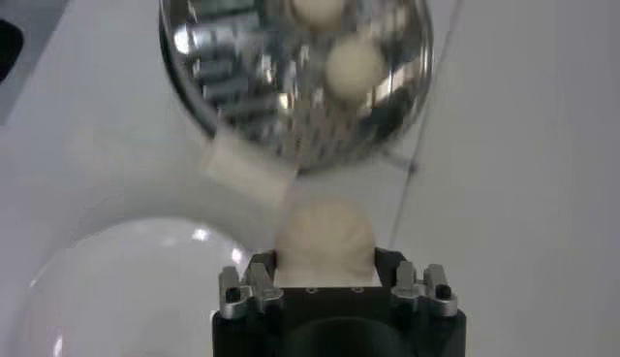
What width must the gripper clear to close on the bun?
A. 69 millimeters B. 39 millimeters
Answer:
A
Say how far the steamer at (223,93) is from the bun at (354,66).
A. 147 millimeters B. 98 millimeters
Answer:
A
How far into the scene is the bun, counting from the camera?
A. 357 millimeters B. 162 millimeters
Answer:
A
